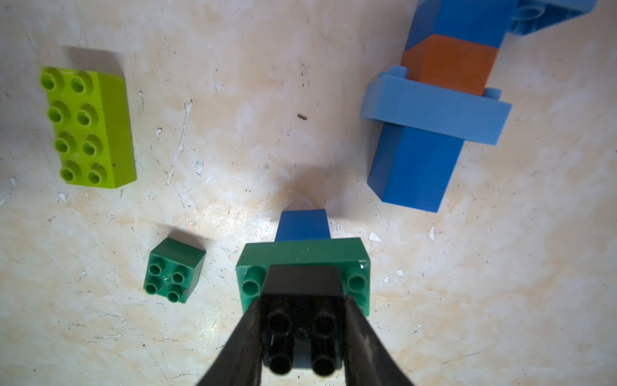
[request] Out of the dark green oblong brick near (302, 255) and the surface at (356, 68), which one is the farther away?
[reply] the surface at (356, 68)
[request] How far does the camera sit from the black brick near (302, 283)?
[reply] 85 millimetres
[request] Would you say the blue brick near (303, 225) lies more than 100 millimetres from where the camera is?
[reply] yes
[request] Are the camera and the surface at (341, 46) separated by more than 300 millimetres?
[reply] no
